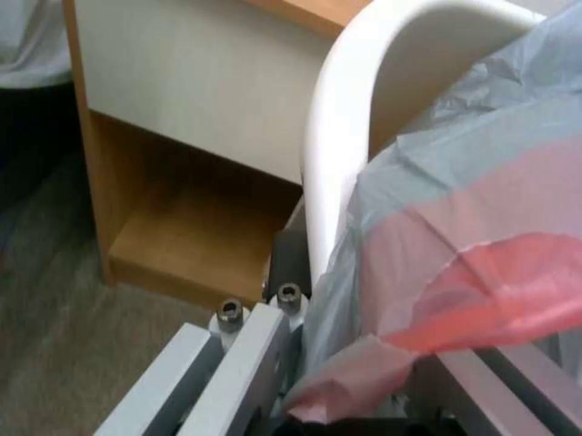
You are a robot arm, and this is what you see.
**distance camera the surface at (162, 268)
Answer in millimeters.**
514 mm

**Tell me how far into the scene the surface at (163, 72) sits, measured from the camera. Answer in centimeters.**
33.3 cm

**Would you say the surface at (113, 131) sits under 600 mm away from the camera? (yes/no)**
yes

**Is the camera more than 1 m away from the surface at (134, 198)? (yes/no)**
no

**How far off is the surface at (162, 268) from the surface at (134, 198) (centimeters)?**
12.3 cm

